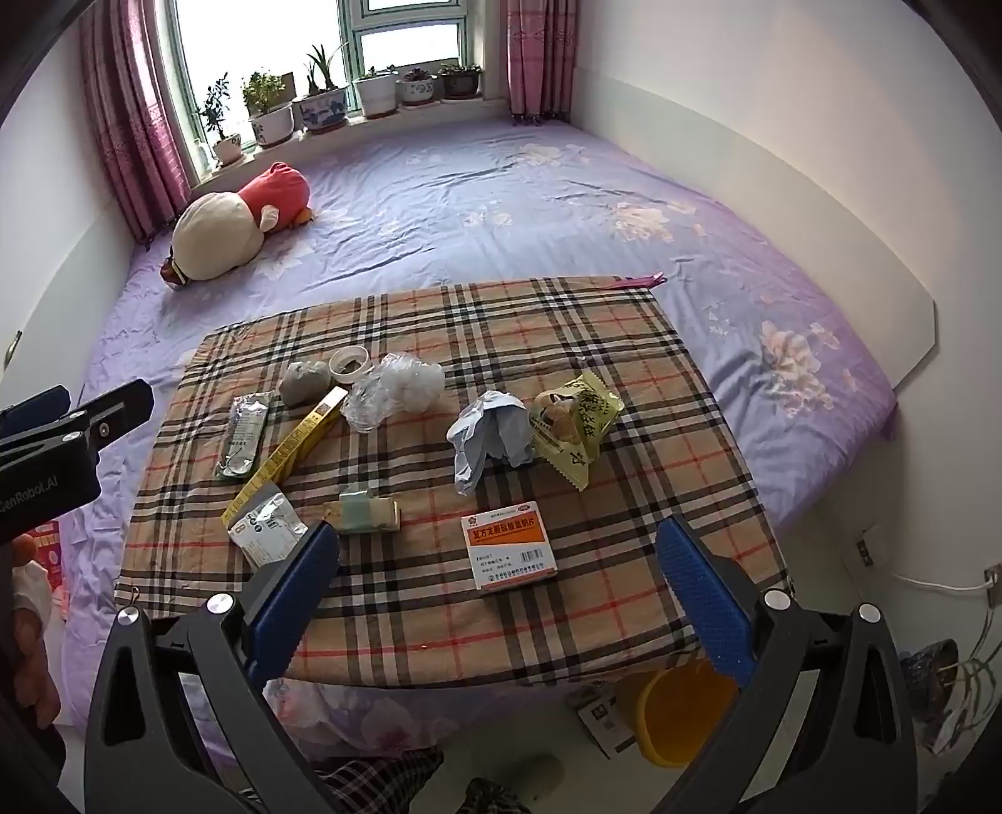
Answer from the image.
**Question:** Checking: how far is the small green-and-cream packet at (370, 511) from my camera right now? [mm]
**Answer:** 233 millimeters

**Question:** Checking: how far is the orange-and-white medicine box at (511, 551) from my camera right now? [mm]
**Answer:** 223 millimeters

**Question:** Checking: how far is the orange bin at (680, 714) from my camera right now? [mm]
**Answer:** 557 millimeters

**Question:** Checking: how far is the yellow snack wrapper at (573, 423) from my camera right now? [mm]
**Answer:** 248 millimeters

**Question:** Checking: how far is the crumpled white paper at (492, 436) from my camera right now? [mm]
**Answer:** 261 millimeters

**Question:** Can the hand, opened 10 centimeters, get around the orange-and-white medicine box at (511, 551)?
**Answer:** Yep

